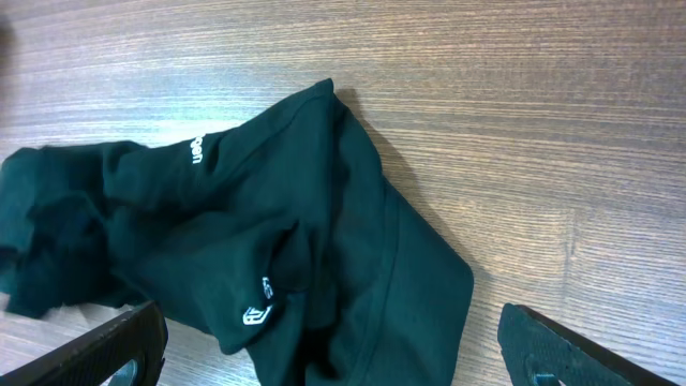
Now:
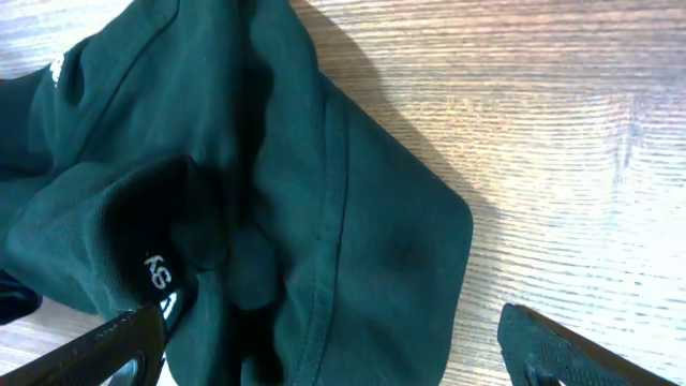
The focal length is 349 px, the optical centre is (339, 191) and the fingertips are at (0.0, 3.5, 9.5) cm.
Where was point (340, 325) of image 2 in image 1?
[384, 339]
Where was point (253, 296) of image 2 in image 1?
[318, 318]
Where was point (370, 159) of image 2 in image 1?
[411, 231]
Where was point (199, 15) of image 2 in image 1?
[309, 131]
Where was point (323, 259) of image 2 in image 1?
[378, 292]
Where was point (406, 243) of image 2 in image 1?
[431, 290]
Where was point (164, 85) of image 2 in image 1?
[272, 168]
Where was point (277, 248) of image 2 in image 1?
[339, 285]
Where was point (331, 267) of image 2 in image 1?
[382, 298]
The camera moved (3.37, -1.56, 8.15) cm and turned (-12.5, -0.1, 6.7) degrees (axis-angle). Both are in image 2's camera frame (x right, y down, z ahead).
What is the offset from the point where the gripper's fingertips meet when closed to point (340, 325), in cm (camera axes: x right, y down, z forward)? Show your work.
In image 1: (384, 339)
Lens distortion: small
Corrected for the turn = (384, 339) rotated by (12.5, 0.1, -6.7) degrees = (393, 250)
Shift in y = 250 - 325 = -75 px
Pixels from centre = 250 - 191 = 59 px
Depth = (focal length * move down - pixels from centre * move ahead) / shift = (349 * (-1.56) - 59 * 8.15) / (-75) = (-544.44 - 480.85) / (-75) = -1025.29 / (-75) = 13.7 cm
Right of the camera = (x - centre x) * depth / focal length = (340 - 339) * 13.7 / 349 = 0.0 cm
Down from the camera = (y - centre y) * depth / focal length = (325 - 191) * 13.7 / 349 = 5.3 cm
From the fingertips = (right, down, depth) - fingertips = (0.0, 5.3, 13.7) - (0.0, 3.5, 9.5) = (0.0, 1.8, 4.2) cm
Between the fingers? no
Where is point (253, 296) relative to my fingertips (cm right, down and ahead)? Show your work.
In image 1: (318, 318)
Lens distortion: small
Corrected for the turn = (318, 318) rotated by (12.5, 0.1, -6.7) degrees = (330, 239)
Shift in x = 330 - 253 = 77 px
Pixels from centre = 330 - 339 = -9 px
Depth = (focal length * move right - pixels from centre * move ahead) / shift = (349 * 3.37 - (-9) * 8.15) / 77 = (1176.13 - (-73.35)) / 77 = 1249.48 / 77 = 16.2 cm
Right of the camera = (x - centre x) * depth / focal length = (253 - 339) * 16.2 / 349 = -4.0 cm
Down from the camera = (y - centre y) * depth / focal length = (296 - 191) * 16.2 / 349 = 4.9 cm
From the fingertips = (right, down, depth) - fingertips = (-4.0, 4.9, 16.2) - (0.0, 3.5, 9.5) = (-4.0, 1.4, 6.7) cm
Between the fingers? no
